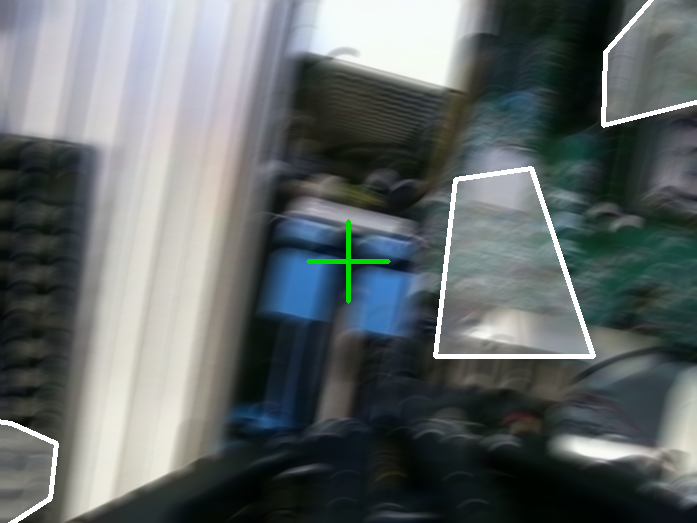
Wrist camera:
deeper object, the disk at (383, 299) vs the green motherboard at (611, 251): The green motherboard.
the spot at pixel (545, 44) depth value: 322 millimetres.
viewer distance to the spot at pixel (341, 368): 181 millimetres.
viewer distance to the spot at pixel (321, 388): 195 millimetres.
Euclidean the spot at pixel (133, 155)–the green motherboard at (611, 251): 373 millimetres.
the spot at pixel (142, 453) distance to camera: 324 millimetres.
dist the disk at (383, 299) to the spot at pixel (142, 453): 262 millimetres.
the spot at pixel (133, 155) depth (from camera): 312 millimetres.
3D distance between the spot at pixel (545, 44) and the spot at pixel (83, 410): 445 millimetres.
